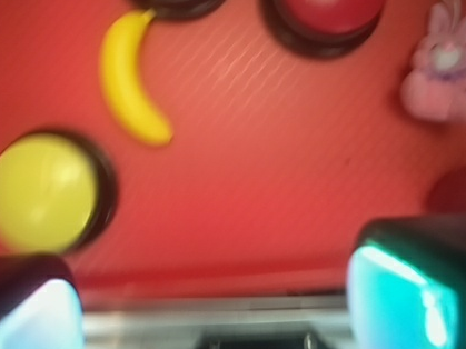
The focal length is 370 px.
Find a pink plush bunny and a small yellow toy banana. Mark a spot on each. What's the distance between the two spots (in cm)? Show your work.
Pink plush bunny: pixel (437, 93), depth ≈ 23.4 cm
Small yellow toy banana: pixel (140, 118), depth ≈ 24.3 cm
Difference in the image plane ≈ 19.6 cm
Depth difference = 24.3 − 23.4 = 0.9 cm
Distance = √(difference in the image plane² + depth difference²) = √(19.6² + 0.9²) = 19.6 cm
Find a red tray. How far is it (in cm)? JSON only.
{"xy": [294, 149], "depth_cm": 25.7}
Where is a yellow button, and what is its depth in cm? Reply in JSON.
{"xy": [41, 182], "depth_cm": 21.5}
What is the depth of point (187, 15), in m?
0.251
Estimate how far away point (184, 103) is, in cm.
25.7
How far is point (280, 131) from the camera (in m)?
0.258
